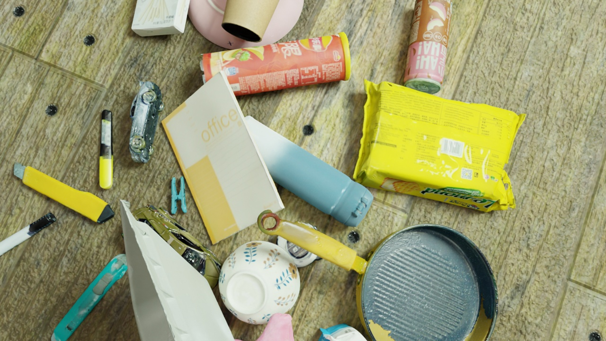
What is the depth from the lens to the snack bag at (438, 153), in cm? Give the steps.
Edge pixels: (355, 164), (514, 198)
Actual span across the line of sight ≈ 23.8 cm
Span in pixels = √((514 - 355)² + (198 - 164)²) = 163 px
Focal length ≈ 430 px
Depth = focal length · actual span / span in pixels = 430 · 23.8 / 163 = 62.8 cm
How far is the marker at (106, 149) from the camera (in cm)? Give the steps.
Edge pixels: (106, 109), (105, 189)
Actual span across the line of sight ≈ 12.0 cm
Span in pixels = √((106 - 105)² + (189 - 109)²) = 80 px
Depth = focal length · actual span / span in pixels = 430 · 12.0 / 80 = 64.5 cm
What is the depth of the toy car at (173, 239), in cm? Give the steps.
Edge pixels: (139, 207), (218, 279)
Actual span across the line of sight ≈ 15.1 cm
Span in pixels = √((218 - 139)² + (279 - 207)²) = 107 px
Depth = focal length · actual span / span in pixels = 430 · 15.1 / 107 = 60.7 cm
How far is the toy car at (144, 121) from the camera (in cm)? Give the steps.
Edge pixels: (153, 82), (133, 160)
Actual span across the line of sight ≈ 11.9 cm
Span in pixels = √((153 - 133)² + (160 - 82)²) = 81 px
Depth = focal length · actual span / span in pixels = 430 · 11.9 / 81 = 63.2 cm
